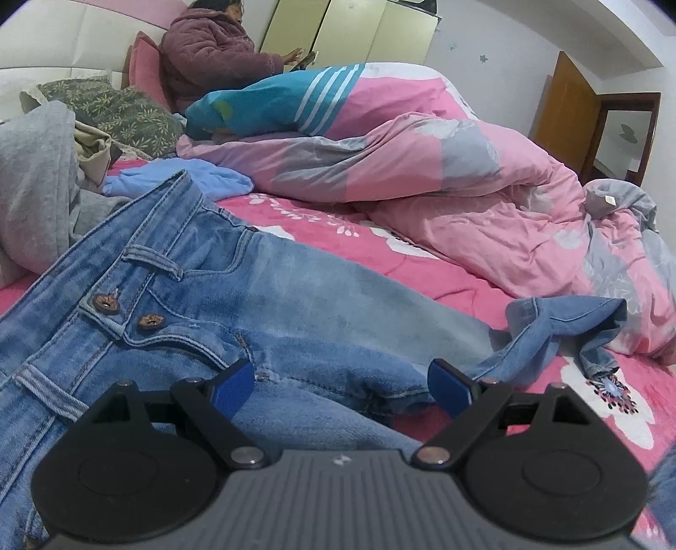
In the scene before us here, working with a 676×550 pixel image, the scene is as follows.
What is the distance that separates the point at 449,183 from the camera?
0.528 metres

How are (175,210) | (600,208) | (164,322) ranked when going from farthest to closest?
(600,208) → (175,210) → (164,322)

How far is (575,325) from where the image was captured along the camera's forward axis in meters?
0.346

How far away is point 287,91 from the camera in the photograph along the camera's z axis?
505 mm

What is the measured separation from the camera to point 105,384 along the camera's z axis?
12.1cm

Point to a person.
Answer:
(211, 55)

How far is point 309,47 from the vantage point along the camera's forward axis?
59.74 inches

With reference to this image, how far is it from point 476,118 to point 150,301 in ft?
2.680

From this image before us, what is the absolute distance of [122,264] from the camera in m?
0.187

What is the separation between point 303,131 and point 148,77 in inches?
23.82

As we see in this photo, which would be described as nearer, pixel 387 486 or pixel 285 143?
pixel 387 486

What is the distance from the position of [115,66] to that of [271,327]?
987 mm

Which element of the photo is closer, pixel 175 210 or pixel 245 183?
pixel 175 210

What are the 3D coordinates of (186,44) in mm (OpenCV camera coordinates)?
(-454, -728, 637)

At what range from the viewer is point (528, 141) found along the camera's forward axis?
63.3cm

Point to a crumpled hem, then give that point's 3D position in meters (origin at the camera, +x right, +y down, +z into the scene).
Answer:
(592,322), at (0.360, 0.044, 0.345)

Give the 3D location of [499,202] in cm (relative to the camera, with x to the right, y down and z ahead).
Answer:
(33.7, -18.6, 59.2)

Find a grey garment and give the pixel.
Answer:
[34, 191]

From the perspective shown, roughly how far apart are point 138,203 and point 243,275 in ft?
0.388

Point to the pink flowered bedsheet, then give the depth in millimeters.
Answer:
(330, 224), 490 millimeters

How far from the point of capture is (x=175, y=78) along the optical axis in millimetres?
703
